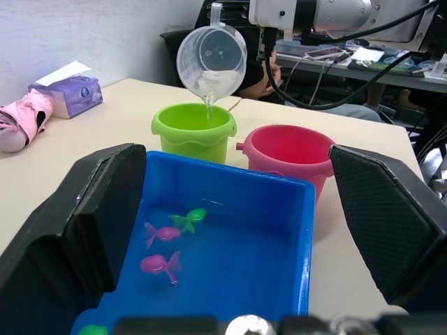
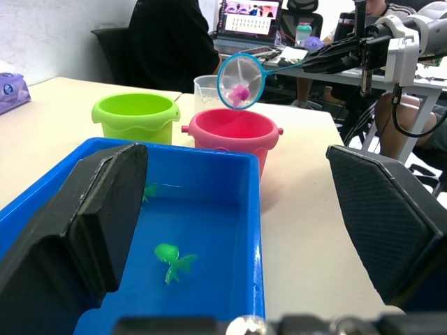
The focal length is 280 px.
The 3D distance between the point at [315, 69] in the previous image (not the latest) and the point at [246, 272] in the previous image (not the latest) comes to 1006 mm.
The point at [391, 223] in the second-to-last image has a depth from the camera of 65 mm.
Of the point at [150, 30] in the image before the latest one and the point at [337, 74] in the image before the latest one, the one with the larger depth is the point at [337, 74] in the image before the latest one.
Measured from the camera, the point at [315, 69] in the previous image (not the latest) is 1063 mm away.
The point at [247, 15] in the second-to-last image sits 307 mm from the camera.
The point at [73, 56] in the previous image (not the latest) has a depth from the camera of 663 mm.
